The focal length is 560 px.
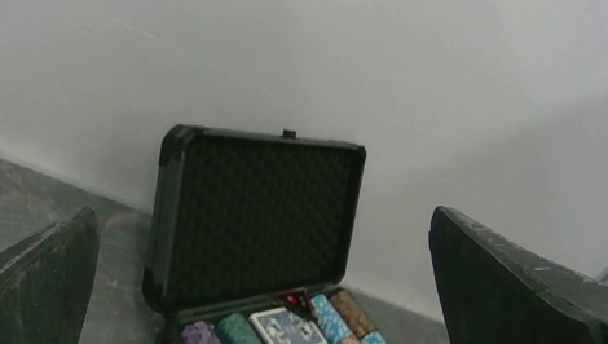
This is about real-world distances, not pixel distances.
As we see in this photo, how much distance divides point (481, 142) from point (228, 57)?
410 millimetres

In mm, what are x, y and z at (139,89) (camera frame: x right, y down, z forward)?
(-223, -111, 740)

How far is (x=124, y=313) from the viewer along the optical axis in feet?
2.110

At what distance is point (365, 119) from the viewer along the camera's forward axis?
0.821 meters

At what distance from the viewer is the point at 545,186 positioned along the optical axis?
930 millimetres

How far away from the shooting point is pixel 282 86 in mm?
772

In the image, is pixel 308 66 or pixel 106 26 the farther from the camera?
pixel 308 66

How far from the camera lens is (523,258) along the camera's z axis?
0.109 metres

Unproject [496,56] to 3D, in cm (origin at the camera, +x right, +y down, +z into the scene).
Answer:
(26.9, -16.3, 79.4)

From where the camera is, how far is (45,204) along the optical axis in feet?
2.319

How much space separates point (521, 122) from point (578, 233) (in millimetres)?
270

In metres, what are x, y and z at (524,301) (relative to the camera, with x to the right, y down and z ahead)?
(0.037, 0.022, 0.097)

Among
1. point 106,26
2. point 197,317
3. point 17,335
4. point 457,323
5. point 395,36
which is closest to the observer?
point 17,335

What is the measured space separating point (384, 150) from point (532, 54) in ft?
0.810

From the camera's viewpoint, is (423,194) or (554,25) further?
(423,194)

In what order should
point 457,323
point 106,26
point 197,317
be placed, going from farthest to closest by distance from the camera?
point 106,26, point 197,317, point 457,323

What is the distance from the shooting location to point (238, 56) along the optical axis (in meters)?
0.738

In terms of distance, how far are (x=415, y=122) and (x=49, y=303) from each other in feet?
2.497

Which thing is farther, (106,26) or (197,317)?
(106,26)

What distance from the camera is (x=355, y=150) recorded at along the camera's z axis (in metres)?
0.804

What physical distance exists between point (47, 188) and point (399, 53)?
1.673ft

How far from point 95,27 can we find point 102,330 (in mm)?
367

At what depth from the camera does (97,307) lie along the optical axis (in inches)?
24.85
